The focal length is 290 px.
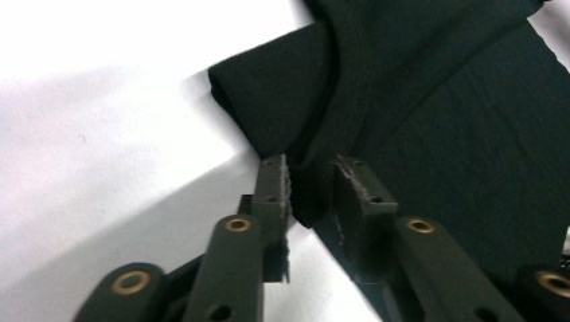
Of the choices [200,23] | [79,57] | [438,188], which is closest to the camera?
[79,57]

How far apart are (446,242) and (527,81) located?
28.6 cm

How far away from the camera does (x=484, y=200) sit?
0.182 meters

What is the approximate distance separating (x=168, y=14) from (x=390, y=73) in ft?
0.396

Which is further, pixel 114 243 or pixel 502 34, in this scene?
pixel 502 34

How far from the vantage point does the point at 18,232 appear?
8.3 centimetres

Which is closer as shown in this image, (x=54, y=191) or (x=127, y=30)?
(x=54, y=191)

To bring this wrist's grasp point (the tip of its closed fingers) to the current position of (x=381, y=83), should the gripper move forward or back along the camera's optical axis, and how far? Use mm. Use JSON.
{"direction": "forward", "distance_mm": 50}

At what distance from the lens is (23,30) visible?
9.9 cm

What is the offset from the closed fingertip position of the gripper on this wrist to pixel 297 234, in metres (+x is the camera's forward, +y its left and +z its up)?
(0.005, 0.004, -0.022)

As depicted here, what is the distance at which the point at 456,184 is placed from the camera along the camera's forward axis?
17.4 centimetres

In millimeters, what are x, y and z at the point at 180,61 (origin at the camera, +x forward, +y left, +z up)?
(121, 43, 42)

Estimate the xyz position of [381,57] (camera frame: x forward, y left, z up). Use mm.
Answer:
(170, -56, 61)

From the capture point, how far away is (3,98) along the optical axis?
0.299 ft

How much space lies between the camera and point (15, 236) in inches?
3.25

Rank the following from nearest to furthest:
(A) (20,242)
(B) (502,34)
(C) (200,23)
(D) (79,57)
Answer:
(A) (20,242) < (D) (79,57) < (C) (200,23) < (B) (502,34)

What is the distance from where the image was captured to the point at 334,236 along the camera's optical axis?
0.124 metres

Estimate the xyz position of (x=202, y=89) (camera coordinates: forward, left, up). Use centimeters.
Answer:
(12.1, 3.4, 3.0)

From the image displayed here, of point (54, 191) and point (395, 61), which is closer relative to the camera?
point (54, 191)

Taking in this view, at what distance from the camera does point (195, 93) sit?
120mm

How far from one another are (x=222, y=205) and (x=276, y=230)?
46mm

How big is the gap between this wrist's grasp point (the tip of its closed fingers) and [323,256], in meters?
0.035

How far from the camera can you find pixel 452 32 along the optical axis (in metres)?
0.213

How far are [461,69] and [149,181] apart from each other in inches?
8.84

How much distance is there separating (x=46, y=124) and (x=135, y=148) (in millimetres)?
27

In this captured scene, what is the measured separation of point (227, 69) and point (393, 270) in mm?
89

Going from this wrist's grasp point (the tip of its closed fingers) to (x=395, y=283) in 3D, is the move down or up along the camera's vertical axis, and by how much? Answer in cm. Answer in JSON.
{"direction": "down", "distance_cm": 2.1}
